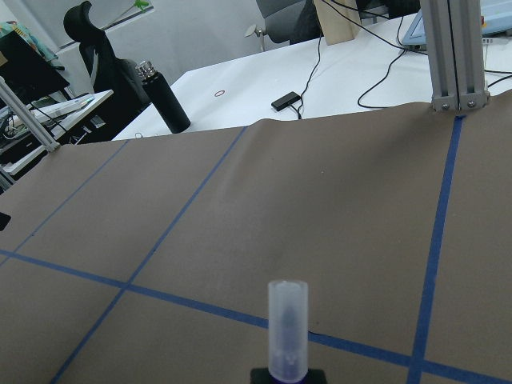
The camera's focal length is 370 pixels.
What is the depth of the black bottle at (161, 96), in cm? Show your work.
True size ≈ 6.8 cm
Endpoints: (152, 102), (171, 91)
Size in the image = sqrt((171 - 152)^2 + (102 - 91)^2) = 22 px
Distance = focal length * true size / size in the image = 370 * 6.8 / 22 = 114.4 cm
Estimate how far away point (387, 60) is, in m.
0.971
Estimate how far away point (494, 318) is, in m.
0.310
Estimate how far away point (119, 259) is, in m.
0.602
